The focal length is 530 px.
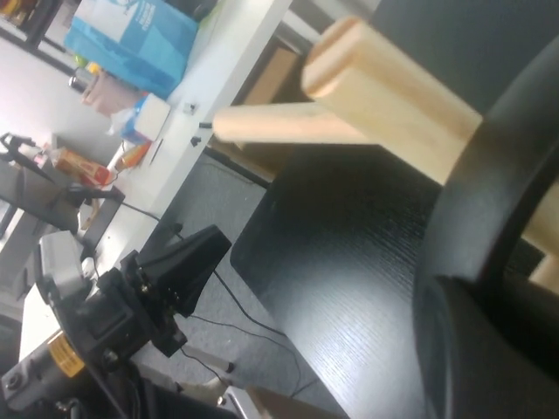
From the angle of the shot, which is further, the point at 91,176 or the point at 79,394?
the point at 91,176

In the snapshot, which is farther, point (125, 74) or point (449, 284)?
point (125, 74)

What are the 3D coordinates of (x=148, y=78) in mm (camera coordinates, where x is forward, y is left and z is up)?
(1296, 304, 334)

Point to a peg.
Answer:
(384, 87)

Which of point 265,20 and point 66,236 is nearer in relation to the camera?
point 66,236

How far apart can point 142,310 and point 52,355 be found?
75 mm

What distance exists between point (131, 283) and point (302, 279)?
0.281 meters

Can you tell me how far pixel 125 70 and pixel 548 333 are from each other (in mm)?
1319

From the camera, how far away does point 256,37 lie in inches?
39.72

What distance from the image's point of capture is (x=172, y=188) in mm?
1030

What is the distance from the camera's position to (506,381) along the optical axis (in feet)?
0.223

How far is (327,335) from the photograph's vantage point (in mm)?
575

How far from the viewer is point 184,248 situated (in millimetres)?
444

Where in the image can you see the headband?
[489, 210]

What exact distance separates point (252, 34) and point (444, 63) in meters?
0.479

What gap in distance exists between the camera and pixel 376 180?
63.3 centimetres

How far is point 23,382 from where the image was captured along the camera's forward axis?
406 mm

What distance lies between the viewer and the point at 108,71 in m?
1.308

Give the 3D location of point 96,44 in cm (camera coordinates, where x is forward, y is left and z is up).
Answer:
(124.6, 41.2, 40.2)
